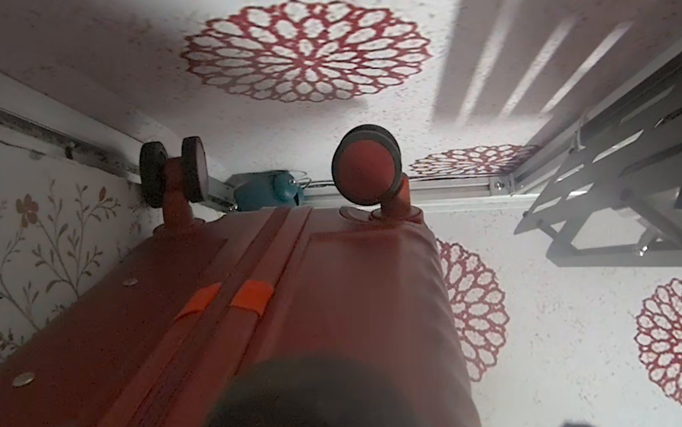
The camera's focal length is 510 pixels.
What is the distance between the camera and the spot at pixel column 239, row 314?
0.274 m.
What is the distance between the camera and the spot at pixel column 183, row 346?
0.257 m.
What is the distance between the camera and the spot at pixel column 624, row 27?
0.277 m.
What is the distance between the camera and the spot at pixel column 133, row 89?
0.352 m.
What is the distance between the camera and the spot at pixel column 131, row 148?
0.432 m.
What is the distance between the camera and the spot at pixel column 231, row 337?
0.258 m.
